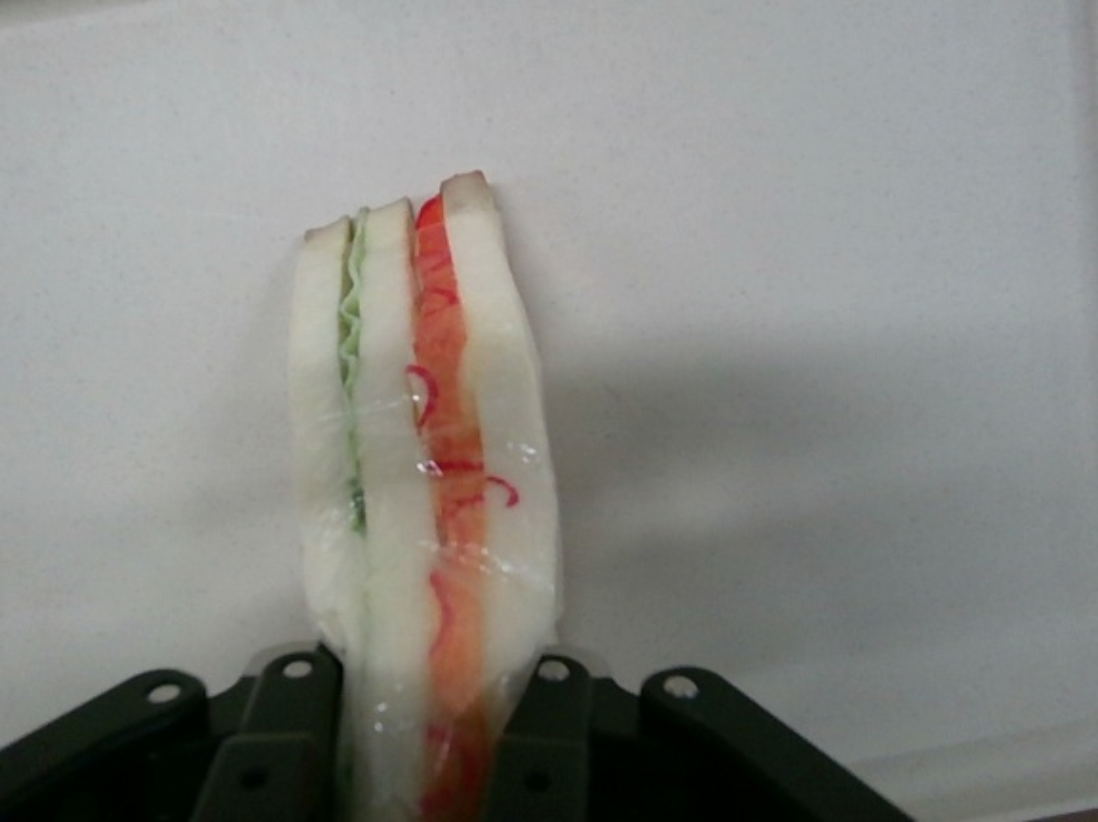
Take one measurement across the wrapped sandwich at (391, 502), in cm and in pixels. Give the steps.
True size ≈ 4.7 cm
Endpoints: (299, 512), (556, 486)
Size in the image = √((556 − 299)² + (512 − 486)²) = 258 px
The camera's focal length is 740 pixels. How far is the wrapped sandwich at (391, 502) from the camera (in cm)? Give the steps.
Distance from the camera = focal length × true size ÷ size in the image = 740 × 4.7 ÷ 258 = 13.5 cm
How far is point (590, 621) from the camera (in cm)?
20.3
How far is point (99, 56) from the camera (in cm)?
18.0
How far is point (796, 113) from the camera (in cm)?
18.7
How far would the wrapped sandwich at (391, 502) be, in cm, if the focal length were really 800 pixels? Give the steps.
Distance from the camera = focal length × true size ÷ size in the image = 800 × 4.7 ÷ 258 = 14.6 cm
